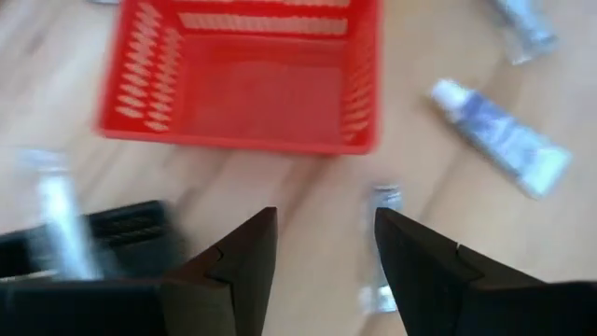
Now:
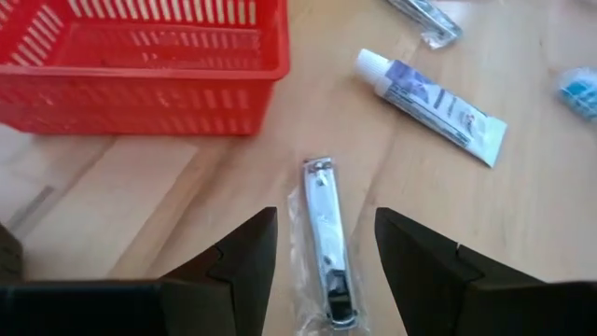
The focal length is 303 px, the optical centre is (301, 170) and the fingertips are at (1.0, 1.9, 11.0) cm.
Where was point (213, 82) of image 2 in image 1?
[310, 151]
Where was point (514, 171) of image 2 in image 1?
[561, 201]
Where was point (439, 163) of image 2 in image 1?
[490, 192]
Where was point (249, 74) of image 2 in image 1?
[341, 148]
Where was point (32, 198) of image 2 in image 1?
[181, 195]
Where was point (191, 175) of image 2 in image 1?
[288, 187]
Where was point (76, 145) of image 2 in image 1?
[204, 152]
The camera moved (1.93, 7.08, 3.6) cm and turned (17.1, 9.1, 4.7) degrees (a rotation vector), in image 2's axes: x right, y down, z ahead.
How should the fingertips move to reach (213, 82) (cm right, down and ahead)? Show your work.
In image 1: (310, 151)
Lens distortion: small
Corrected for the turn = (310, 151) rotated by (-17.1, -9.1, -4.7) degrees = (263, 244)
Shift in y = 244 - 82 = 162 px
Pixels from centre = 244 - 170 = 74 px
Depth = (focal length * move down - pixels from centre * move ahead) / shift = (303 * 7.08 - 74 * 3.6) / 162 = (2145.24 - 266.4) / 162 = 1878.84 / 162 = 11.6 cm
Right of the camera = (x - centre x) * depth / focal length = (213 - 301) * 11.6 / 303 = -3.4 cm
Down from the camera = (y - centre y) * depth / focal length = (82 - 170) * 11.6 / 303 = -3.4 cm
Offset = (right, down, depth) - fingertips = (-3.4, -3.4, 11.6) - (1.0, 1.9, 11.0) = (-4.4, -5.3, 0.6) cm
Is that point where the fingertips would close? no
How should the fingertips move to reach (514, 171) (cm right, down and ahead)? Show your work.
In image 1: (561, 201)
Lens distortion: small
Corrected for the turn = (561, 201) rotated by (-17.1, -9.1, -4.7) degrees = (505, 270)
Shift in y = 270 - 171 = 99 px
Pixels from centre = 270 - 170 = 100 px
Depth = (focal length * move down - pixels from centre * move ahead) / shift = (303 * 7.08 - 100 * 3.6) / 99 = (2145.24 - 360) / 99 = 1785.24 / 99 = 18.0 cm
Right of the camera ~ 12.8 cm
Down from the camera ~ 0.0 cm
Offset = (right, down, depth) - fingertips = (12.8, 0.0, 18.0) - (1.0, 1.9, 11.0) = (11.8, -1.9, 7.0) cm
Is that point where the fingertips would close? no
